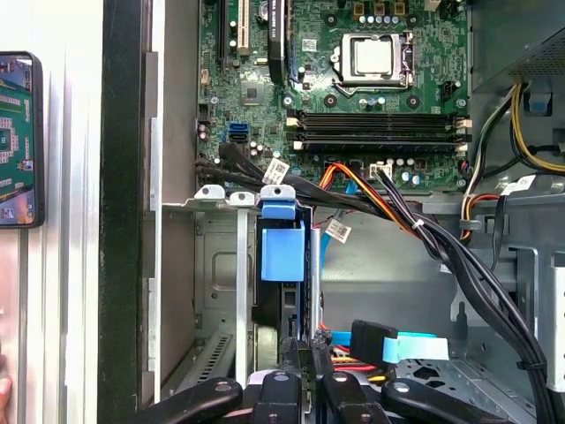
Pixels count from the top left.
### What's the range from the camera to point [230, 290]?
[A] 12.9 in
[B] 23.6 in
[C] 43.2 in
A

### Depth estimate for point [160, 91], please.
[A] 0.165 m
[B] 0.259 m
A

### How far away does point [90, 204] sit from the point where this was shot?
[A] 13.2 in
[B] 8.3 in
A

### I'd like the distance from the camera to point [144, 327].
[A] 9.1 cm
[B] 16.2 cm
B

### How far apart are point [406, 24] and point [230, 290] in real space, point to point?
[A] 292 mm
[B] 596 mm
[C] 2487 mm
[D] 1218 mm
A

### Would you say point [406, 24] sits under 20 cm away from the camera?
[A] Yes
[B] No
B

